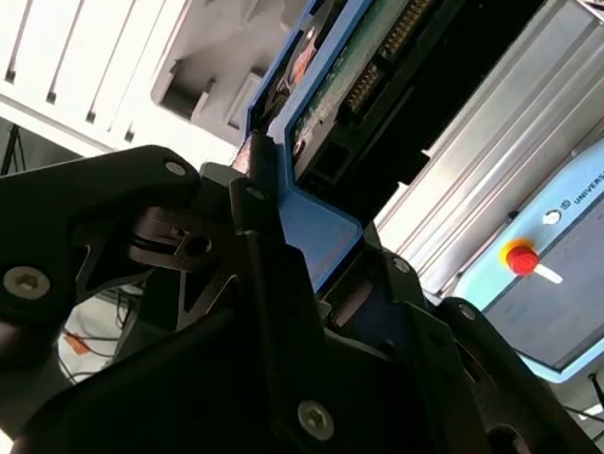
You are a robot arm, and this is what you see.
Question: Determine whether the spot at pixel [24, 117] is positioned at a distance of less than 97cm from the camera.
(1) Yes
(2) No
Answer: 1

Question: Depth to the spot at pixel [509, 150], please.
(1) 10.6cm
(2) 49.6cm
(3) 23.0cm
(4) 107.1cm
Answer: 2

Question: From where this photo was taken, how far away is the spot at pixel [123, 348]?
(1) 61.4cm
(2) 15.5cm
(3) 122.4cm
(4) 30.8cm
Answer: 3

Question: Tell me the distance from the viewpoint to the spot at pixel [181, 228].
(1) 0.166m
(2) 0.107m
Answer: 2

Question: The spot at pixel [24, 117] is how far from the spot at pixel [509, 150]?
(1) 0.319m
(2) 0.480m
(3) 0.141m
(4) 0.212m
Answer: 2

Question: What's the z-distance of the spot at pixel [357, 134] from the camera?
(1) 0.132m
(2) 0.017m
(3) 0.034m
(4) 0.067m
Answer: 1

